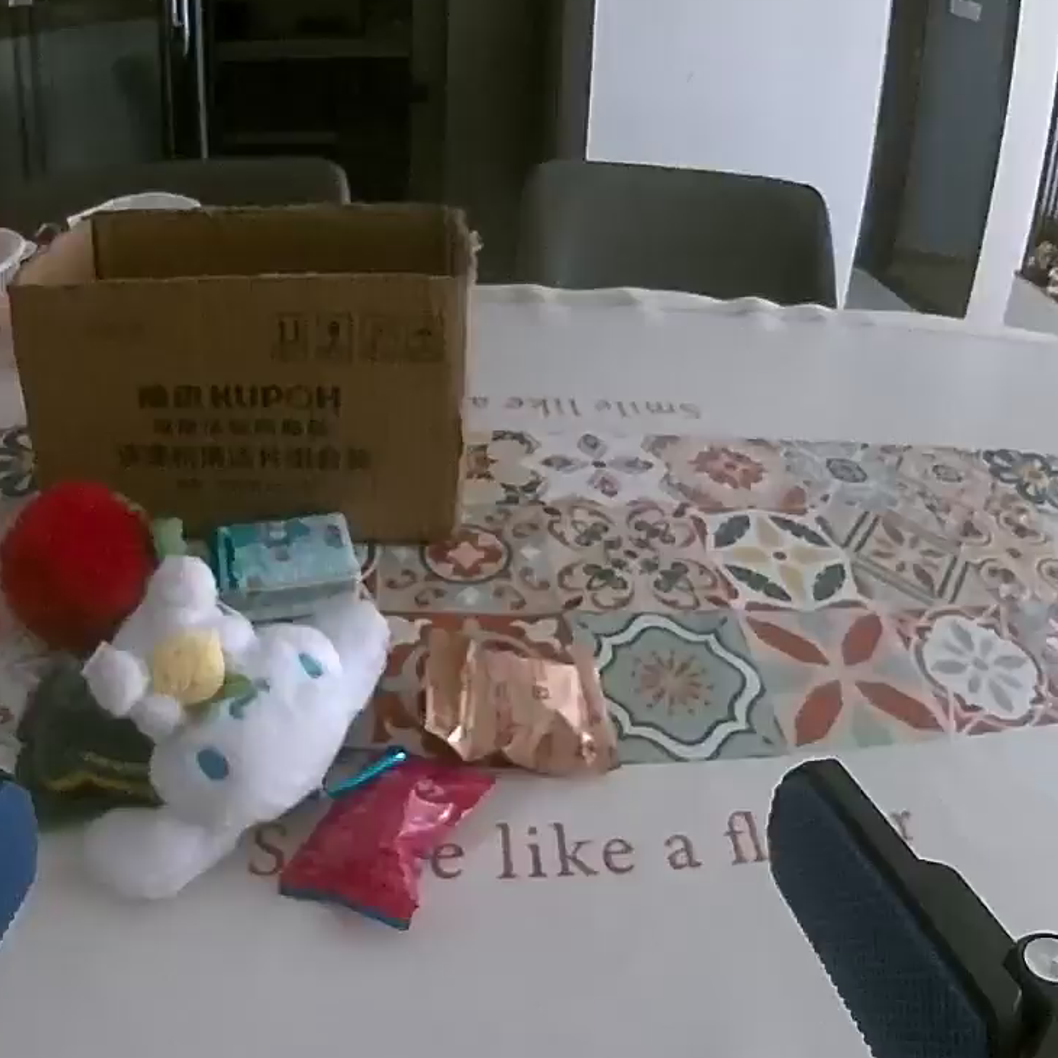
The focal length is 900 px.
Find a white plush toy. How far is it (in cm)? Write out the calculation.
Location: (244, 715)
Edges: (90, 657), (316, 789)
Span in the image = sqrt((316 - 90)**2 + (789 - 657)**2) = 262 px
Physical span ~ 9.1 cm
Distance from the camera = focal length * physical span / span in the image = 900 * 9.1 / 262 = 31.3 cm
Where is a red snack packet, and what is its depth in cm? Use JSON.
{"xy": [365, 845], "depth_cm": 30.2}
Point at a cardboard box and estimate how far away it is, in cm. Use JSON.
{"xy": [212, 361], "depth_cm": 42.5}
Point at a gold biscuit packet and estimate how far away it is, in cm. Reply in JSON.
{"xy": [502, 702], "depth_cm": 35.3}
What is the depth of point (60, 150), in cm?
164.4
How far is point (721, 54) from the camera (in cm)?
142.6
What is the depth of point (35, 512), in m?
0.395
